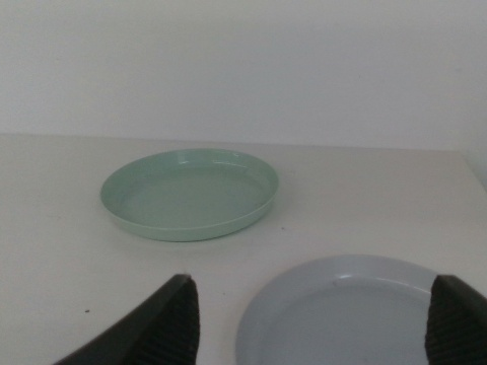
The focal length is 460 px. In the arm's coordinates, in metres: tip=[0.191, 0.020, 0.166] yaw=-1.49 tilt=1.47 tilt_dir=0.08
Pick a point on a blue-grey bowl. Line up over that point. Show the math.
Blue-grey bowl: at (348, 310)
Where the gripper would land: below the image
Error right in the image ~ 0.038 m
Error up in the image ~ 0.181 m
Image right, in the arm's axes = (cos(yaw), sin(yaw)) = (cos(-1.49), sin(-1.49)) = (0.081, -0.997)
Image up, in the arm's axes = (-sin(yaw), cos(yaw)) = (0.997, 0.081)
Move = error right * image right + error up * image up = 0.038 * (0.081, -0.997) + 0.181 * (0.997, 0.081) = (0.184, -0.023) m
New position = tip + move = (0.191, 0.020) + (0.184, -0.023) = (0.375, -0.003) m
Distance to move = sqrt(0.184**2 + (-0.023)**2) = 0.185 m
Lined up to begin with (within 0.02 m)? 0.185 >= 0.02, so no
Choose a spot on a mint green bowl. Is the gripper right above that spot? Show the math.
Mint green bowl: at (192, 193)
Where the gripper would land: below the image
Error right in the image ~ -0.118 m
Error up in the image ~ 0.364 m
Image right, in the arm's axes = (cos(yaw), sin(yaw)) = (cos(-1.49), sin(-1.49)) = (0.081, -0.997)
Image up, in the arm's axes = (-sin(yaw), cos(yaw)) = (0.997, 0.081)
Move = error right * image right + error up * image up = -0.118 * (0.081, -0.997) + 0.364 * (0.997, 0.081) = (0.353, 0.147) m
New position = tip + move = (0.191, 0.020) + (0.353, 0.147) = (0.544, 0.167) m
Distance to move = sqrt(0.353**2 + 0.147**2) = 0.382 m
Lined up (within 0.02 m)? 0.382 >= 0.02, so no
